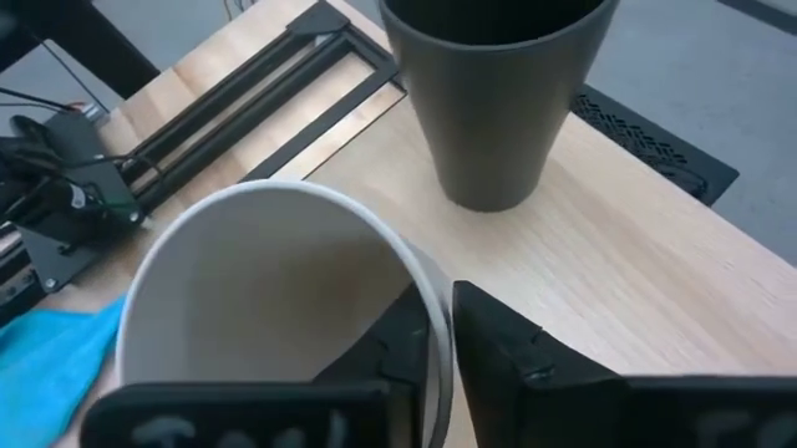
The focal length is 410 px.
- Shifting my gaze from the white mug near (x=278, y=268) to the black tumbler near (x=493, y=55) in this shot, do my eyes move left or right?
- Right
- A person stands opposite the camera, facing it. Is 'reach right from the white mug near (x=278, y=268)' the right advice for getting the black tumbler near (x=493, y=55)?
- No
